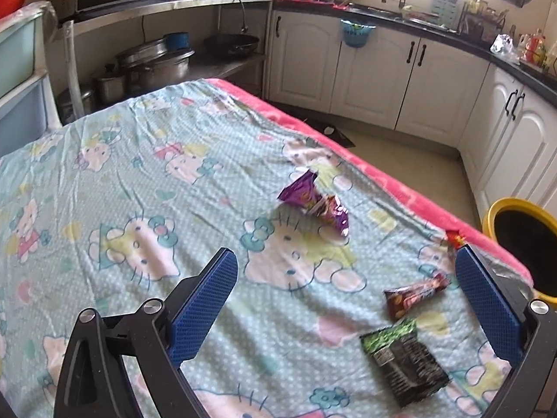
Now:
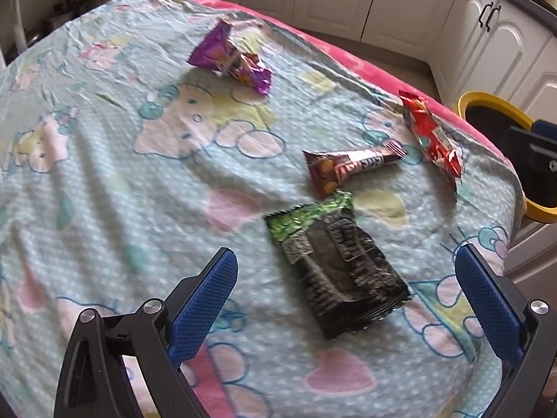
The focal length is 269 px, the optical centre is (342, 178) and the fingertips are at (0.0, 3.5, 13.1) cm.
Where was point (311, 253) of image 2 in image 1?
[393, 359]
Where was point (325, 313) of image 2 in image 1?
[401, 393]
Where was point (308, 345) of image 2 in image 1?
[388, 412]
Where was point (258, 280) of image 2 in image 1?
[357, 376]
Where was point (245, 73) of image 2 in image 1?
[329, 217]
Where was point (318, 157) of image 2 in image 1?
[393, 293]
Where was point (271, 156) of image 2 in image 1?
[357, 290]
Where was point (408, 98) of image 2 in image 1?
[451, 235]
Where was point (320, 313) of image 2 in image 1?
[398, 393]
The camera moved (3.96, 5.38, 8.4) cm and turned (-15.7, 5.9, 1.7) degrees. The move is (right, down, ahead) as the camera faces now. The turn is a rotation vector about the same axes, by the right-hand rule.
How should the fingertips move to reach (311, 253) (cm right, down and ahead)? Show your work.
Same point in image 1: (393, 359)
Lens distortion: too large to triangulate
Depth by eye: about 13.0 cm
Right of the camera = (x - centre x) * depth / focal length = (311 - 342) * 13.0 / 269 = -1.5 cm
Down from the camera = (y - centre y) * depth / focal length = (253 - 178) * 13.0 / 269 = 3.6 cm
Offset = (right, down, depth) - fingertips = (-1.5, 3.6, 13.0) - (0.0, 3.5, 13.1) = (-1.5, 0.1, -0.1) cm
If I closed now, would that point be between the fingertips? yes
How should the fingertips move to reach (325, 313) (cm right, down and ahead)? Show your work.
Same point in image 1: (401, 393)
Lens distortion: too large to triangulate
Depth by eye: about 11.3 cm
Right of the camera: about -0.8 cm
Down from the camera: about 6.3 cm
Offset = (right, down, depth) - fingertips = (-0.8, 6.3, 11.3) - (0.0, 3.5, 13.1) = (-0.8, 2.8, -1.8) cm
If I closed now, would that point be between the fingertips? no
